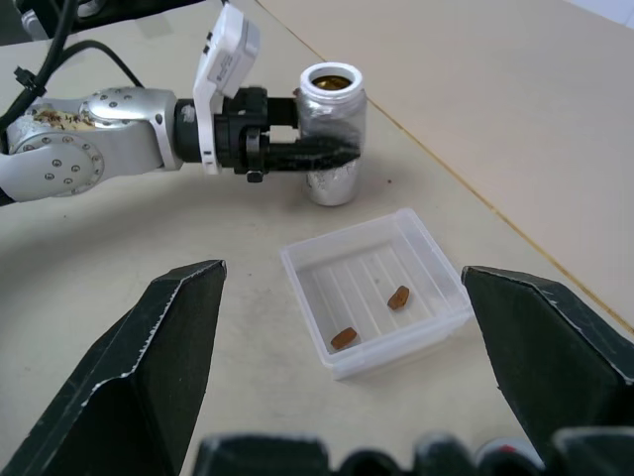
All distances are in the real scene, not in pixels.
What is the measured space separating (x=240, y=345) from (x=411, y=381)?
0.116 m

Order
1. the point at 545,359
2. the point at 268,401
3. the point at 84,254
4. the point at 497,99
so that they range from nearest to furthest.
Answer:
the point at 545,359, the point at 268,401, the point at 84,254, the point at 497,99

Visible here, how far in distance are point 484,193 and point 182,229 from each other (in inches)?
10.52

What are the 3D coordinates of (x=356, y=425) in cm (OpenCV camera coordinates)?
(2.6, 11.3, 23.6)

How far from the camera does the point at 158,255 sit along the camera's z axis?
321mm

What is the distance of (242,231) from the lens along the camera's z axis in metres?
0.332

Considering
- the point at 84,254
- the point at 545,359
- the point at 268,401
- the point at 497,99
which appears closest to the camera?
the point at 545,359

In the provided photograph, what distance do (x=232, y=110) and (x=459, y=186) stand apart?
0.209 m

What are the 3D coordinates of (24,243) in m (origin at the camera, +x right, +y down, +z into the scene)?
(-0.246, 0.004, 0.333)

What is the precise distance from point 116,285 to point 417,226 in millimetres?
241

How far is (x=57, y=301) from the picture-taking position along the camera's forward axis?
0.974 ft

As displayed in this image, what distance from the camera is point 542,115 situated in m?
0.422

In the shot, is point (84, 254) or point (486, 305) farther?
point (84, 254)

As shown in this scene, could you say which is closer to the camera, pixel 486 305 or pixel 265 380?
pixel 486 305

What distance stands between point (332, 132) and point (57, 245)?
0.249 metres

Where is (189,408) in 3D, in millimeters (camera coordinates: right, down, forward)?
(-24, 34, 77)

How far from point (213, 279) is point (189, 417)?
0.102 ft

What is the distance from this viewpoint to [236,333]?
27.5cm

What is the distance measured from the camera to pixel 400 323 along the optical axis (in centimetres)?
27.0

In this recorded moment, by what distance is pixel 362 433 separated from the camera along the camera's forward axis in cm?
23.3

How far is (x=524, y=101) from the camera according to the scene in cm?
43.7

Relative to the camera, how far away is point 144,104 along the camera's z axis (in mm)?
280

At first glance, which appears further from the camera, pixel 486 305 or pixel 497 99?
pixel 497 99
